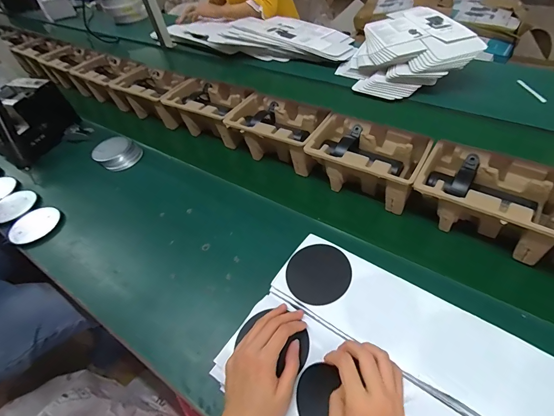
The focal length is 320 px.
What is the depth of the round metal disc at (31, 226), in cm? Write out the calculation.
Edges: (9, 241), (59, 210)
True size ≈ 12.6 cm
Apparent size = √((59 − 9)² + (241 − 210)²) = 59 px
Distance = focal length × true size ÷ apparent size = 320 × 12.6 ÷ 59 = 68.3 cm
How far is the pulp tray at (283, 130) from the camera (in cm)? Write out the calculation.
Edges: (224, 119), (306, 142)
True size ≈ 20.8 cm
Apparent size = √((306 − 224)² + (142 − 119)²) = 85 px
Distance = focal length × true size ÷ apparent size = 320 × 20.8 ÷ 85 = 78.3 cm
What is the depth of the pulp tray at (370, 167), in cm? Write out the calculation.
Edges: (310, 137), (416, 177)
True size ≈ 24.0 cm
Apparent size = √((416 − 310)² + (177 − 137)²) = 113 px
Distance = focal length × true size ÷ apparent size = 320 × 24.0 ÷ 113 = 68.0 cm
